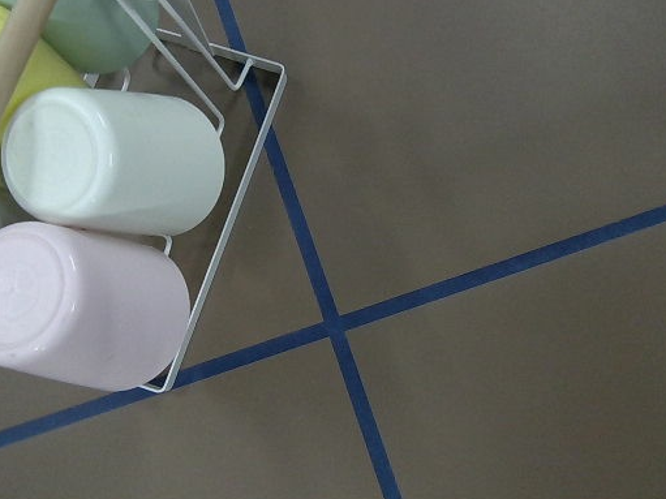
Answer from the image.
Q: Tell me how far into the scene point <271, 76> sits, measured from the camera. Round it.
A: 41 centimeters
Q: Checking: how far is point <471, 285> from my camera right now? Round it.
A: 38 centimeters
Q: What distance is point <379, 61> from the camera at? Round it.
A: 41 centimeters
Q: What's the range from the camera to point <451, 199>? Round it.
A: 39 centimeters
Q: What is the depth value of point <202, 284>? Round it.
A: 38 centimeters
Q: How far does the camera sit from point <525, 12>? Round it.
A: 41 centimeters
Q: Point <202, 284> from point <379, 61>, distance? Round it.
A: 19 centimeters
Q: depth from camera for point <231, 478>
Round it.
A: 37 centimeters
